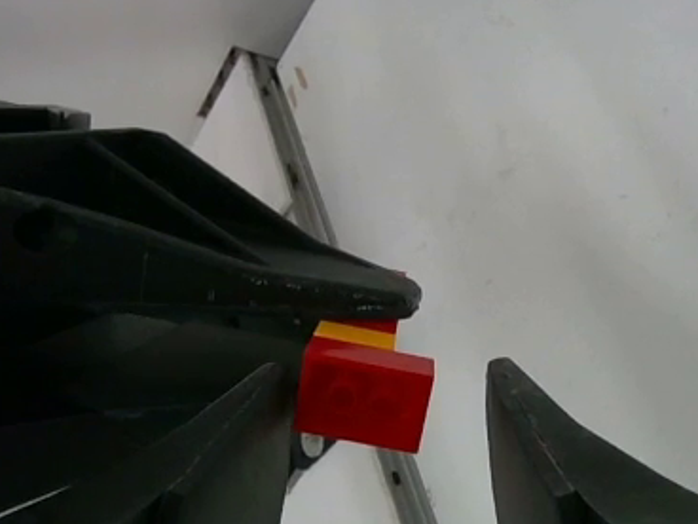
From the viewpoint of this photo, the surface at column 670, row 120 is 13.6 in away.
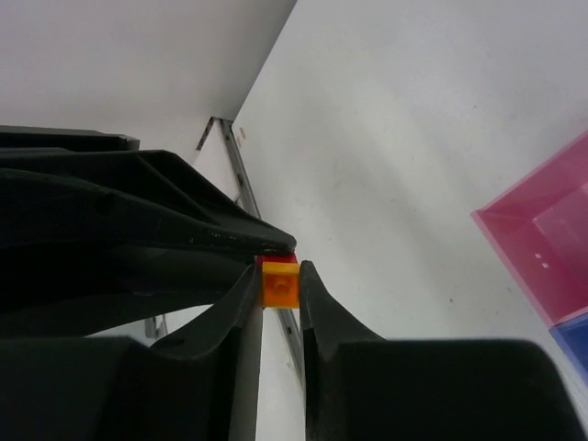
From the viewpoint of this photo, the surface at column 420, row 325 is 13.0 in away.
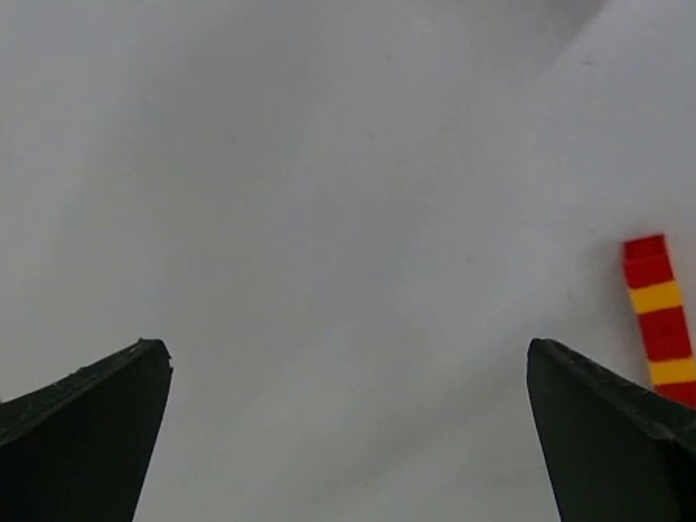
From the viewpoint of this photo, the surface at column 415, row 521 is 12.3 in away.
